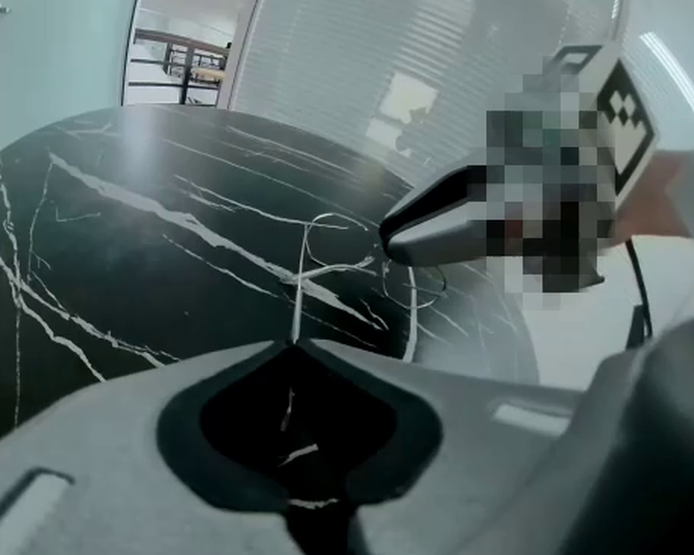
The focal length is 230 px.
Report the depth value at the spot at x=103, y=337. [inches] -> I'd estimate 3 inches.
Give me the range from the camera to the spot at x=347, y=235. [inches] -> Roughly 10 inches from the viewpoint.
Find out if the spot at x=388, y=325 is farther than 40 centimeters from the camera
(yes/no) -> No
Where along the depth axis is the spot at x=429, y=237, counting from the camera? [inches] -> Around 6 inches.
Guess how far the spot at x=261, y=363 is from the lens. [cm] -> 9 centimeters.
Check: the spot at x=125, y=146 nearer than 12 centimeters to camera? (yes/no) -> No
